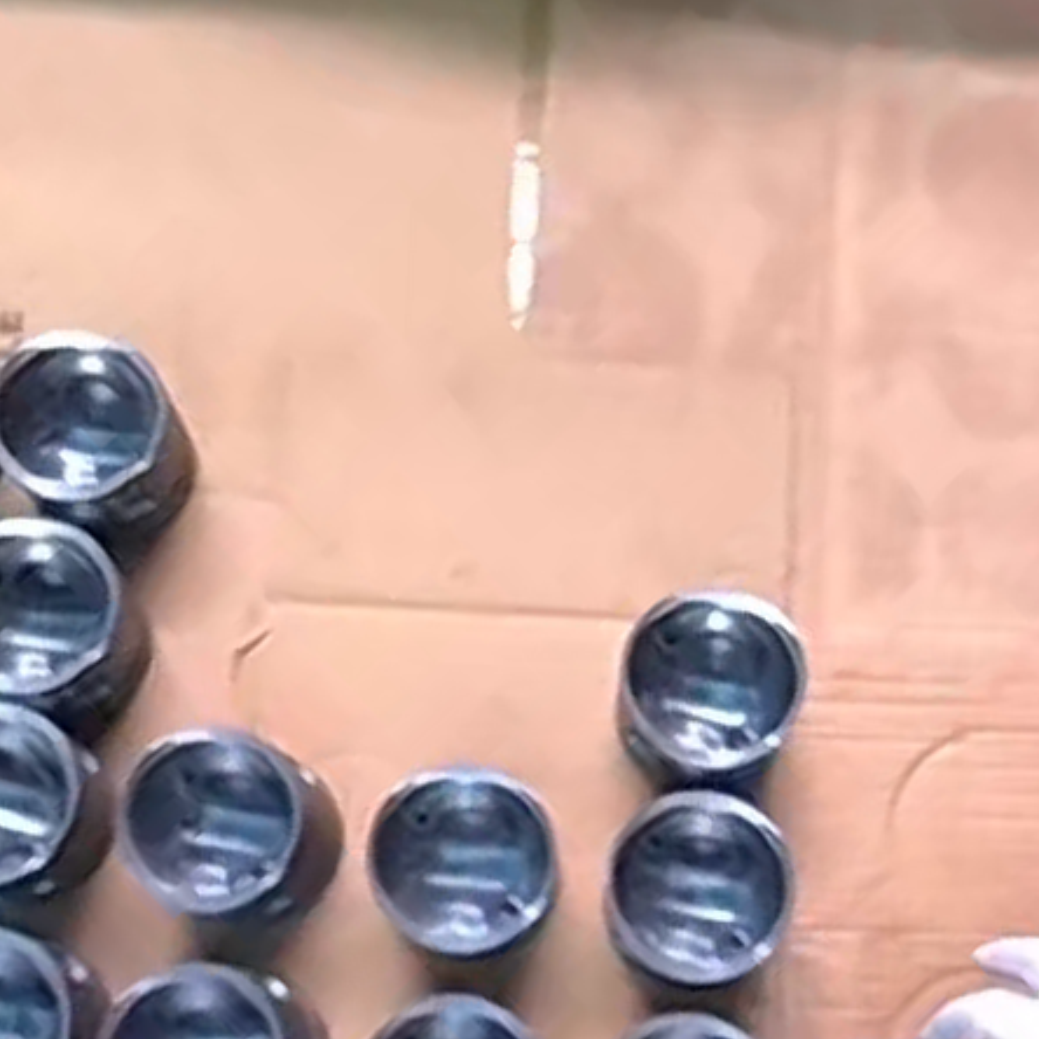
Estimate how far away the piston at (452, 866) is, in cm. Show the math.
Opposite edges: (463, 768), (463, 965)
Real size ≈ 9.5 cm
Size in pixels = 965 − 768 = 197 px
Focal length ≈ 1710 px
Depth = focal length × real size / size in pixels = 1710 × 9.5 / 197 = 82.5 cm
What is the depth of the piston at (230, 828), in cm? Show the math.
Opposite edges: (119, 828), (342, 828)
Real size ≈ 10.7 cm
Size in pixels = 342 − 119 = 223 px
Depth = focal length × real size / size in pixels = 1710 × 10.7 / 223 = 82.0 cm
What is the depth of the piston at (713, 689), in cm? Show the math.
Opposite edges: (711, 591), (711, 788)
Real size ≈ 9.6 cm
Size in pixels = 788 − 591 = 197 px
Depth = focal length × real size / size in pixels = 1710 × 9.6 / 197 = 83.3 cm
